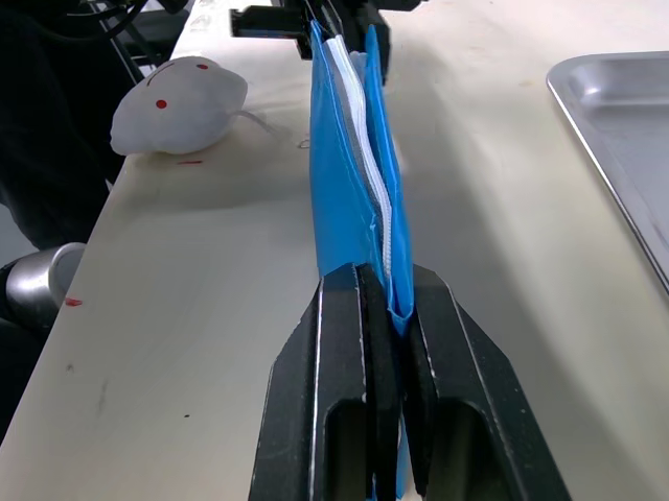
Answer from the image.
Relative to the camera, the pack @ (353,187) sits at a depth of 10.6 cm.
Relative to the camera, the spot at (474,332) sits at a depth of 6.8 cm.
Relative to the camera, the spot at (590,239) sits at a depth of 18.7 cm.
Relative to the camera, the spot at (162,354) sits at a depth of 16.4 cm.
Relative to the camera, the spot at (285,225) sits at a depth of 21.0 cm.
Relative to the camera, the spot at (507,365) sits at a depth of 6.4 cm.
